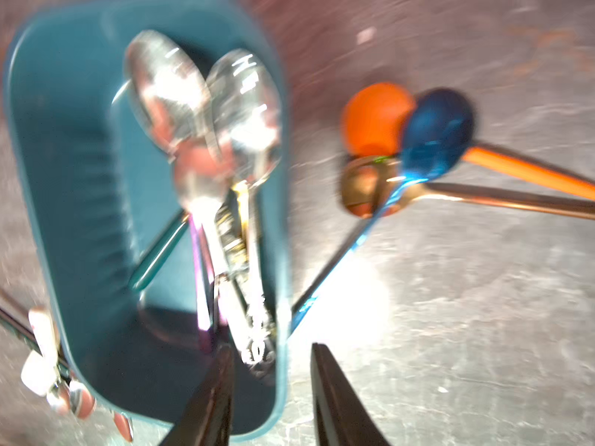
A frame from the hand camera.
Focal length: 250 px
**Question:** The storage box near 46,193 and the spot at 539,410: which one is nearer to the camera?
**Answer:** storage box near 46,193

**Question:** If I'm looking through this camera, how far away is the spot at 556,104 in centimeters? Just the number.
**Answer:** 15.6

**Question:** The spot at 134,351 or the blue spoon near 437,131, which one's closer?
**Answer:** blue spoon near 437,131

**Question:** The spot at 559,90 closer than the spot at 133,199?
**Answer:** Yep

